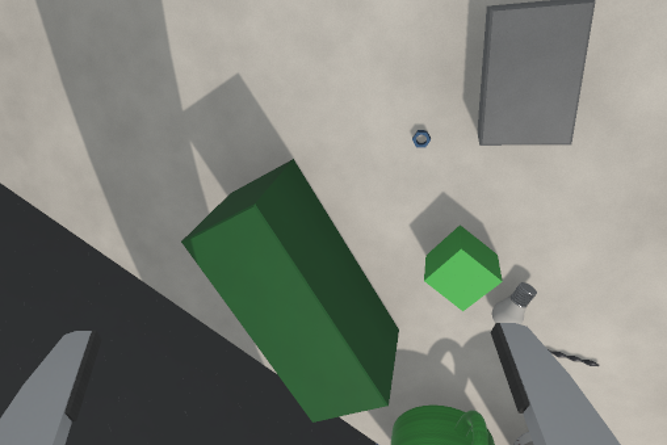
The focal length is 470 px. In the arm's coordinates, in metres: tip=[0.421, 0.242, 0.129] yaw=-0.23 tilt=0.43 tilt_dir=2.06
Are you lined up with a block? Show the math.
Block: pixel (533, 71)
Spot straight below the gripper: (383, 128)
Offset right in the picture: about 0.074 m
Offset up in the picture: about 0.042 m
Picture right, in the arm's axes = (cos(yaw), sin(yaw)) = (cos(-0.23), sin(-0.23)) = (0.974, -0.228)
Picture up, in the arm's axes = (-sin(yaw), cos(yaw)) = (0.228, 0.974)
Move = offset right * picture right + offset up * picture up = 0.074 * (0.974, -0.228) + 0.042 * (0.228, 0.974) = (0.082, 0.024) m
Goal = tip + move = (0.421, 0.242) + (0.082, 0.024) = (0.503, 0.266) m
Distance to move = sqrt(0.082^2 + 0.024^2) = 0.085 m
Lined up (within 0.02 m)? 0.085 >= 0.02, so no
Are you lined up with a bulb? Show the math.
Bulb: pixel (514, 305)
Spot straight below the gripper: (383, 128)
Offset right in the picture: about 0.095 m
Offset up in the picture: about -0.107 m
Picture right, in the arm's axes = (cos(yaw), sin(yaw)) = (cos(-0.23), sin(-0.23)) = (0.974, -0.228)
Picture up, in the arm's axes = (-sin(yaw), cos(yaw)) = (0.228, 0.974)
Move = offset right * picture right + offset up * picture up = 0.095 * (0.974, -0.228) + (-0.107) * (0.228, 0.974) = (0.068, -0.126) m
Goal = tip + move = (0.421, 0.242) + (0.068, -0.126) = (0.489, 0.116) m
Distance to move = sqrt(0.068^2 + (-0.126)^2) = 0.143 m
Lined up (within 0.02 m)? 0.143 >= 0.02, so no
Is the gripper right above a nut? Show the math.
Nut: pixel (422, 133)
Spot straight below the gripper: (383, 128)
Offset right in the picture: about 0.024 m
Offset up in the picture: about 0.000 m
Picture right, in the arm's axes = (cos(yaw), sin(yaw)) = (cos(-0.23), sin(-0.23)) = (0.974, -0.228)
Picture up, in the arm's axes = (-sin(yaw), cos(yaw)) = (0.228, 0.974)
Move = offset right * picture right + offset up * picture up = 0.024 * (0.974, -0.228) + 0.000 * (0.228, 0.974) = (0.023, -0.005) m
Goal = tip + move = (0.421, 0.242) + (0.023, -0.005) = (0.444, 0.237) m
Distance to move = sqrt(0.023^2 + (-0.005)^2) = 0.024 m
Lined up (within 0.02 m)? 0.024 >= 0.02, so no
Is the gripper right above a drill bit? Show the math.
Drill bit: pixel (574, 359)
Spot straight below the gripper: (383, 128)
Offset right in the picture: about 0.144 m
Offset up in the picture: about -0.153 m
Picture right, in the arm's axes = (cos(yaw), sin(yaw)) = (cos(-0.23), sin(-0.23)) = (0.974, -0.228)
Picture up, in the arm's axes = (-sin(yaw), cos(yaw)) = (0.228, 0.974)
Move = offset right * picture right + offset up * picture up = 0.144 * (0.974, -0.228) + (-0.153) * (0.228, 0.974) = (0.105, -0.182) m
Goal = tip + move = (0.421, 0.242) + (0.105, -0.182) = (0.526, 0.060) m
Distance to move = sqrt(0.105^2 + (-0.182)^2) = 0.210 m
Lined up (within 0.02 m)? 0.210 >= 0.02, so no
